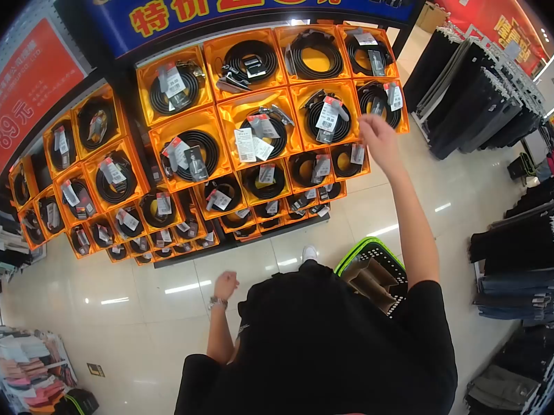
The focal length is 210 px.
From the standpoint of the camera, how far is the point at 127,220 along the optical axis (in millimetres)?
628

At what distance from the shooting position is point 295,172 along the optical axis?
70.0cm

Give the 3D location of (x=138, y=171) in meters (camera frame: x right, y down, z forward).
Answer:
(-0.321, -0.086, 0.415)

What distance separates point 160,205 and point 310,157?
0.52 m

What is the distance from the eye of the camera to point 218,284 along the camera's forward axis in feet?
2.03

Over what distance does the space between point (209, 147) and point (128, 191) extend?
9.03 inches

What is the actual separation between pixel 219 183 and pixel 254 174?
118 millimetres

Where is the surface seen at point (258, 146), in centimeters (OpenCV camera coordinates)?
(-3.9, -12.7, 43.4)

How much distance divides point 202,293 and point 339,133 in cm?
145.9

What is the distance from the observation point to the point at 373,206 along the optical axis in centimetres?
165.1

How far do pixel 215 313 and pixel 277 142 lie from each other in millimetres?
477

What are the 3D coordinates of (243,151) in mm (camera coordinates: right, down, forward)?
(-71, -119, 435)

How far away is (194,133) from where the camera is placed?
0.41 meters

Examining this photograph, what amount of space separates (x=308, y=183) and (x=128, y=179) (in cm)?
54.3

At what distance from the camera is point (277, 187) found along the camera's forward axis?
0.71 m

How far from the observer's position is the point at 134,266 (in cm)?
145.5

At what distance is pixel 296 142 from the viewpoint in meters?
0.44

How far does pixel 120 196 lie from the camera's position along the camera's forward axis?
1.392 feet
